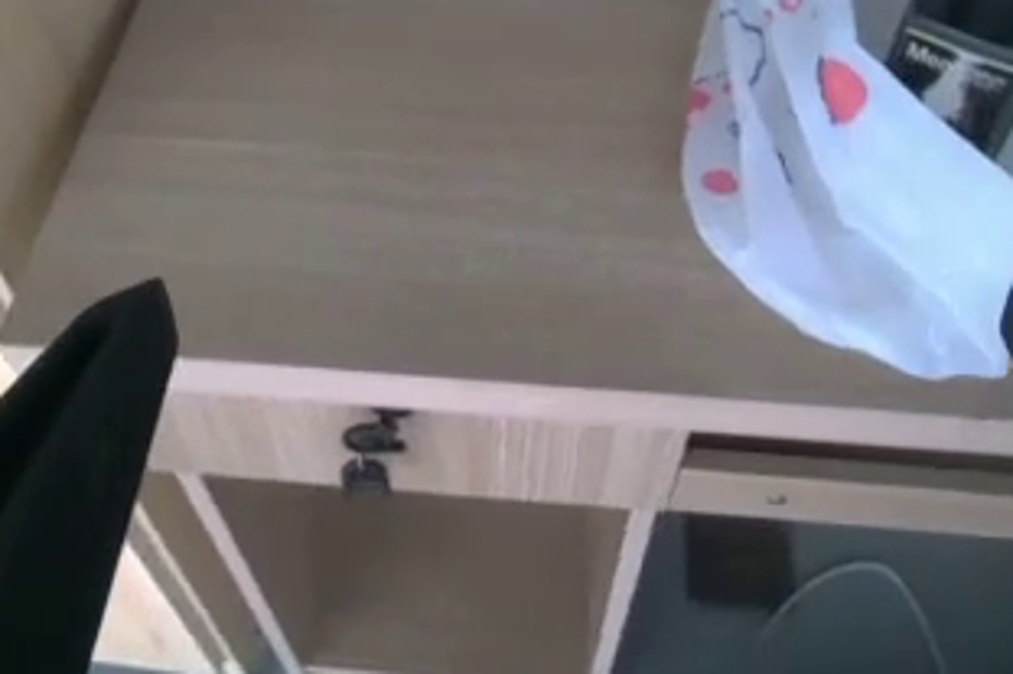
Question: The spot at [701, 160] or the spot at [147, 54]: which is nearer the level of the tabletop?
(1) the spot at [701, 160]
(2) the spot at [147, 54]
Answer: 2

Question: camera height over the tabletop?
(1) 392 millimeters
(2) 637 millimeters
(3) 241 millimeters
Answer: 1

